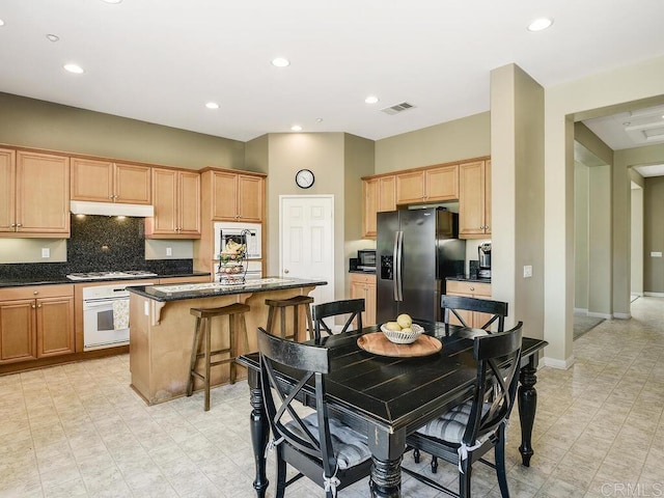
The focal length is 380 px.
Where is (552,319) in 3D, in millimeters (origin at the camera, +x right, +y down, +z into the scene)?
(2344, 745, 4004)

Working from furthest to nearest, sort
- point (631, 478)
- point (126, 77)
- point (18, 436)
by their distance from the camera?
1. point (126, 77)
2. point (18, 436)
3. point (631, 478)

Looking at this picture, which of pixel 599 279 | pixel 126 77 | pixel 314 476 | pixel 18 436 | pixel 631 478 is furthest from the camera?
pixel 599 279

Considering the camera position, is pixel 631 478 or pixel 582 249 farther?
pixel 582 249

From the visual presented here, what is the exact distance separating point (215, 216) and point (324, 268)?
1732mm

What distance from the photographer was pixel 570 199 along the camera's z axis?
4016 millimetres

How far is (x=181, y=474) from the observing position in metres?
2.18

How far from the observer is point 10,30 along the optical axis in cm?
297

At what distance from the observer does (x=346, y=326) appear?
2611 mm

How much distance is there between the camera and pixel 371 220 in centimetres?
583

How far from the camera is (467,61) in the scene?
3.50 m

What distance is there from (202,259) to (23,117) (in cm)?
260

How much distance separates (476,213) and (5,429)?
193 inches

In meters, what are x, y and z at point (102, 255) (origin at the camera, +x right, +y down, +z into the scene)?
(-2.98, 0.09, 4.88)

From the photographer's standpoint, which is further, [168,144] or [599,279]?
[599,279]

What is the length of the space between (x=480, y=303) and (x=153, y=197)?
14.1 feet

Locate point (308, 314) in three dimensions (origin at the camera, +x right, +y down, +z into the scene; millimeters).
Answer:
(-259, 731, 4176)

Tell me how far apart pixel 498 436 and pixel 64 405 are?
10.7ft

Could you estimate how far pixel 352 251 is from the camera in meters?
5.79

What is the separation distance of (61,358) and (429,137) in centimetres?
538

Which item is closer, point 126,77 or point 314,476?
point 314,476

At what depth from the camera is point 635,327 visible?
5934mm

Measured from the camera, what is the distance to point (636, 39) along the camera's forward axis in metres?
3.09
